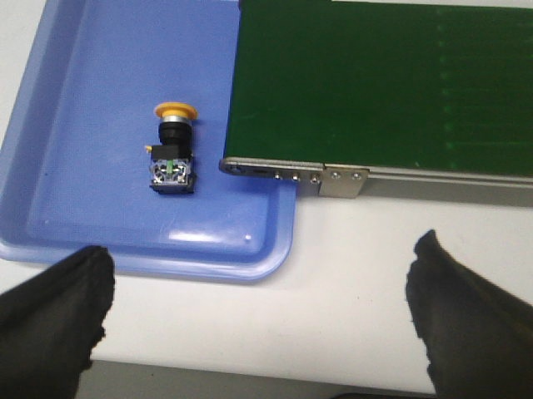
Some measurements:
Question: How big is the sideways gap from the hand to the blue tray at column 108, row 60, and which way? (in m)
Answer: left 0.151 metres

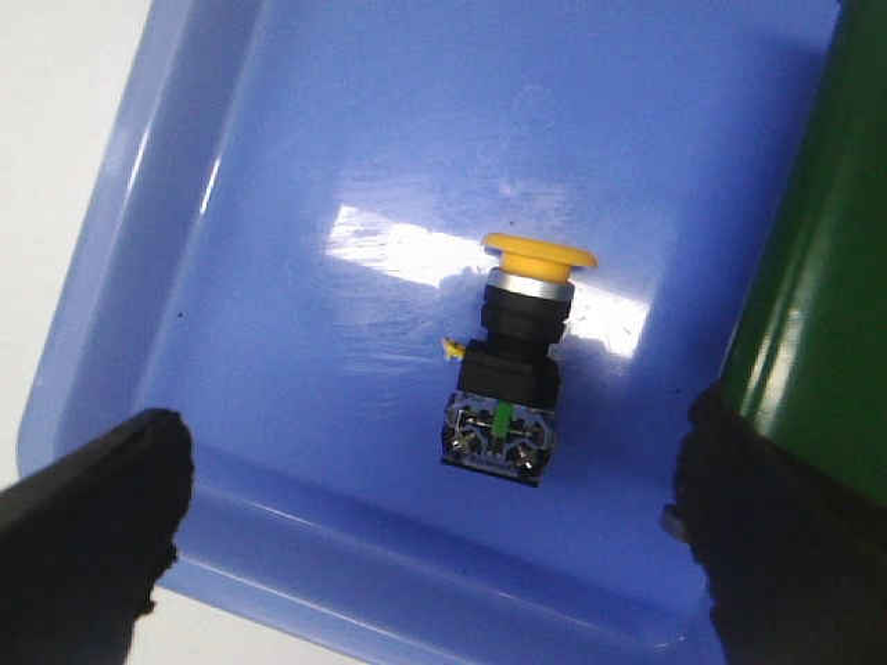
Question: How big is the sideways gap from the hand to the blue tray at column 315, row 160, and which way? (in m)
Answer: left 0.041 metres

